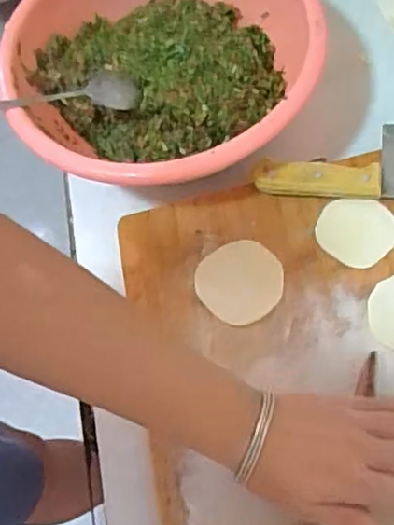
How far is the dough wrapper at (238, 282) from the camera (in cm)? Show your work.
Edges: (193, 282), (284, 282)
Physical span ≈ 7.6 cm
Span in the image = 284 − 193 = 91 px
Focal length ≈ 600 px
Depth = focal length × physical span / span in the image = 600 × 7.6 / 91 = 50.1 cm
